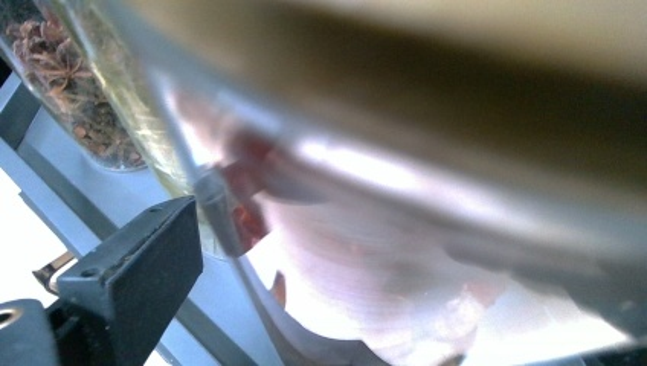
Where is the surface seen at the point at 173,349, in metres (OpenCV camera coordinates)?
(-0.057, 0.064, 0.125)

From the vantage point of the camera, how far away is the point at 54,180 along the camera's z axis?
194 mm

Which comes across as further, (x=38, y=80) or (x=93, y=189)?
(x=93, y=189)

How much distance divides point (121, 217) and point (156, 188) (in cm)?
2.4

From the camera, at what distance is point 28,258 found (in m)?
0.181

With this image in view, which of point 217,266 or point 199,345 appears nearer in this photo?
point 199,345

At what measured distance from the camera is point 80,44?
143 mm

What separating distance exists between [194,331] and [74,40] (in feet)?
0.452

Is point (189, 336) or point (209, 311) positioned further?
point (209, 311)

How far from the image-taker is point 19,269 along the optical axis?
0.192 meters

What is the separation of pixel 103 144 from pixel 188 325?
11.2cm

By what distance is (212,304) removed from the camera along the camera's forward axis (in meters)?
0.156

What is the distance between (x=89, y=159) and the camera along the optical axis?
0.202 m

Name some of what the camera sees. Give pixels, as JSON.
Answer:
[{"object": "glass", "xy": [397, 252]}]

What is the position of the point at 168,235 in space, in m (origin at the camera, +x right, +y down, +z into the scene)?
(-0.031, 0.011, 0.066)

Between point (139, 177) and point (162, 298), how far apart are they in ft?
0.516

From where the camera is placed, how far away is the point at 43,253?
0.599 feet

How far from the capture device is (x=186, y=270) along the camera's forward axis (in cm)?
7.5
